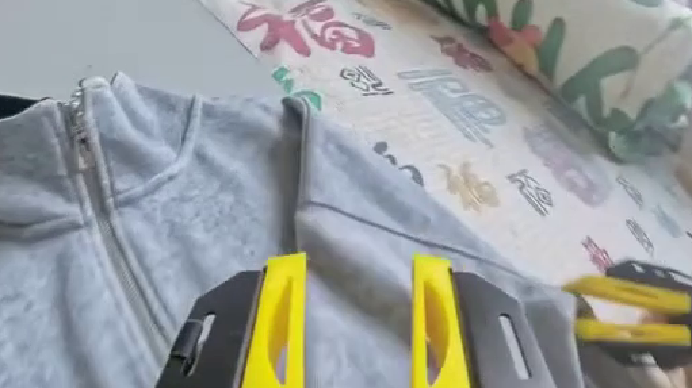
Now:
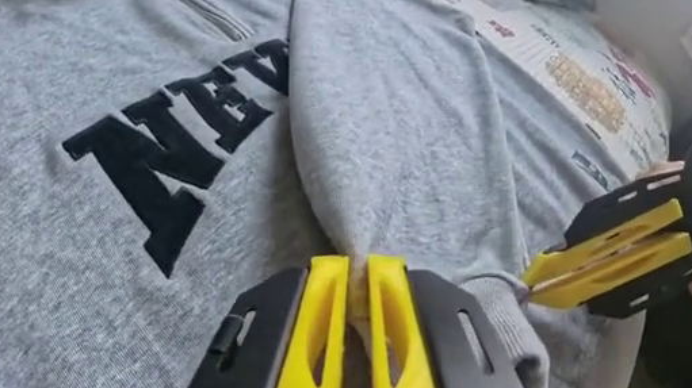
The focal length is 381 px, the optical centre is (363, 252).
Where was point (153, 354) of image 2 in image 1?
out of view
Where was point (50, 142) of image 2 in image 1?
out of view
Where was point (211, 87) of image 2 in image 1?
out of view
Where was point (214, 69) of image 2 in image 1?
out of view
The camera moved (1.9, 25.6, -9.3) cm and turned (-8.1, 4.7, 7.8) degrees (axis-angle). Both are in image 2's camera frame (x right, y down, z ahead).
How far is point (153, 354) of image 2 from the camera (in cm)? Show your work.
In image 1: out of view, so can't triangulate
Estimated depth ≈ 15.3 cm
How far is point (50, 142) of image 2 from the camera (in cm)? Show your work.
In image 1: out of view, so can't triangulate
Estimated depth ≈ 17.7 cm
